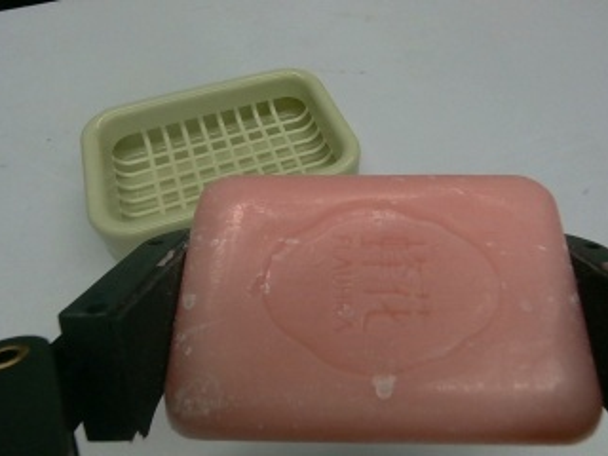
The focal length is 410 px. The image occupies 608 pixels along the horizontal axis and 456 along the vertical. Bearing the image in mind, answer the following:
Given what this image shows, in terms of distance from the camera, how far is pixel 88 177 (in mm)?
183

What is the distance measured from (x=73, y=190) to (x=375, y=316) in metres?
0.203

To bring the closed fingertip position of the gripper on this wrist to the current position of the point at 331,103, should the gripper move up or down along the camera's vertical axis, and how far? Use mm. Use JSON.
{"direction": "up", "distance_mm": 70}

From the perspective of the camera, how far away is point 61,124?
9.87 inches

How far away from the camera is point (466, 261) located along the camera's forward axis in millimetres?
76

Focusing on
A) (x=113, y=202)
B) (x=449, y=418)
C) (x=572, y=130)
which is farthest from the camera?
(x=572, y=130)

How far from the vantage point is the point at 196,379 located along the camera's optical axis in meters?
0.071

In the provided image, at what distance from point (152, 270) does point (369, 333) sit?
4.1 cm

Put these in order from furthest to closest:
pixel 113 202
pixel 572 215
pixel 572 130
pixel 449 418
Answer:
pixel 572 130, pixel 572 215, pixel 113 202, pixel 449 418

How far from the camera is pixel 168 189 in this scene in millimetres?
203

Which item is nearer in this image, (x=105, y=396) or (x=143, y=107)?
(x=105, y=396)

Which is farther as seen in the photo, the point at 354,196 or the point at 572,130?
the point at 572,130

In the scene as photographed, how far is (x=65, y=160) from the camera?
234 mm

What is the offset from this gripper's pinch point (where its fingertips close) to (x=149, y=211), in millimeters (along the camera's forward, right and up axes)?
(79, -86, 14)

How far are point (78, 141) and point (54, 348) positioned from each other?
0.689 ft

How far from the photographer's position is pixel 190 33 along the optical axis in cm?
30.5

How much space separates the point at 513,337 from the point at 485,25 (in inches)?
12.27

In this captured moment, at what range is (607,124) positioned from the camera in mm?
242

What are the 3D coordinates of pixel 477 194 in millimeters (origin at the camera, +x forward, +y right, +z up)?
(81, 35, 7)

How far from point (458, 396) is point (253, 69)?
259 millimetres

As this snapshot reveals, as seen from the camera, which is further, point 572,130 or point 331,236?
point 572,130

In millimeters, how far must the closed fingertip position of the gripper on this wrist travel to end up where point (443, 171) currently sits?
132

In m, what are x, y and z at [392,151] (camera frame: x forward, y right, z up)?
(0.233, 0.051, 0.044)

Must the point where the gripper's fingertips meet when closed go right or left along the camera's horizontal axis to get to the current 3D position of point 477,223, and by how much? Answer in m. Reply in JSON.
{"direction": "right", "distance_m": 0.018}

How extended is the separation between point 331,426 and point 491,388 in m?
0.027

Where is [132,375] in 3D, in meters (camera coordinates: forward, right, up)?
(0.067, -0.027, -0.024)

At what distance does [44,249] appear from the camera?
201 mm
